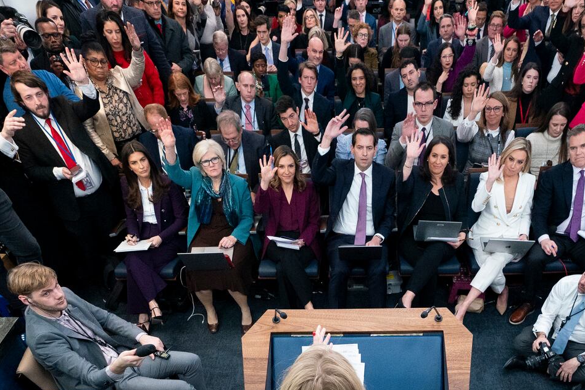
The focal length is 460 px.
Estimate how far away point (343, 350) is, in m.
2.045
